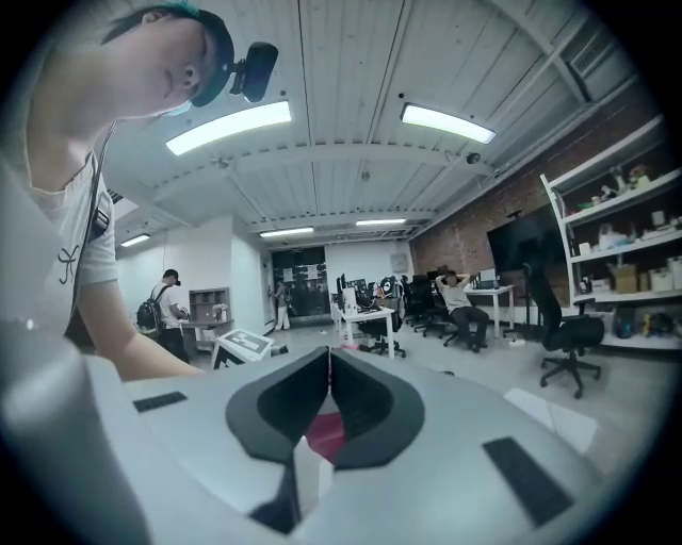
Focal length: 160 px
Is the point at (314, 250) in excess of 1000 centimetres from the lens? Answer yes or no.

No.

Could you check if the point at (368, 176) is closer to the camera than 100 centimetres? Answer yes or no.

No.

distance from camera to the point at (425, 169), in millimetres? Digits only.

2259

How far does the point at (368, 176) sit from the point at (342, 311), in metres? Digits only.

2.197

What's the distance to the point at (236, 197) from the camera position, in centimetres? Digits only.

244.5

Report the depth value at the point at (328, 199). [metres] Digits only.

3.057

